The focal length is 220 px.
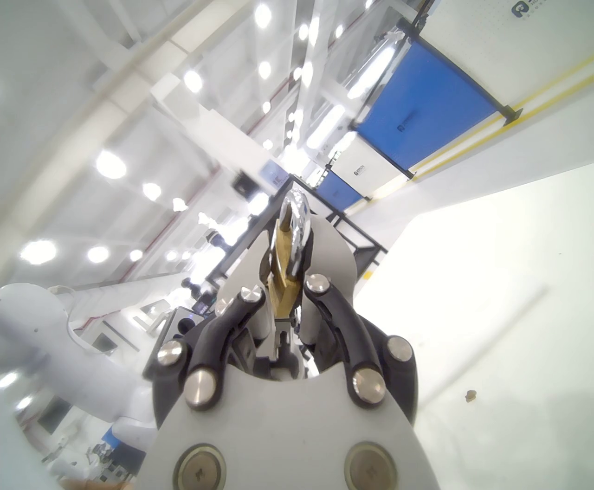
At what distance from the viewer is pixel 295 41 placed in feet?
16.09

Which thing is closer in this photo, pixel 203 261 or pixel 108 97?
pixel 108 97

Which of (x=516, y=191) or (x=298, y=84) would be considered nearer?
(x=516, y=191)

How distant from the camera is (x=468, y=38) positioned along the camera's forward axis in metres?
1.49

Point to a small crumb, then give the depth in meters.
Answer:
(470, 395), 0.226 meters

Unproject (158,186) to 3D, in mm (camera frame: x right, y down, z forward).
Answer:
(-2899, -1053, 4705)

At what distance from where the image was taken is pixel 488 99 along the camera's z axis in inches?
68.50

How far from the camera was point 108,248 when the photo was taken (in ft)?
15.15

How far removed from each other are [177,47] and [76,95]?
60.32 inches

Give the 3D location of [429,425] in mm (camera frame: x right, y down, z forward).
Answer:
(159, 221, 242)

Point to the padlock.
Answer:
(282, 266)

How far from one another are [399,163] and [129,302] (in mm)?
6694

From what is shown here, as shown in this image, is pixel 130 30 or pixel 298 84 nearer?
pixel 130 30

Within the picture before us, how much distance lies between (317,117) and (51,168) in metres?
6.06

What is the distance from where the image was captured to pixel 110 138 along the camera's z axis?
3.18m

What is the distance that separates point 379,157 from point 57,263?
18.619 feet

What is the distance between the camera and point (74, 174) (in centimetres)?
299.2

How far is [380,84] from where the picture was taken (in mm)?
2283

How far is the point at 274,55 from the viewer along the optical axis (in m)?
4.72
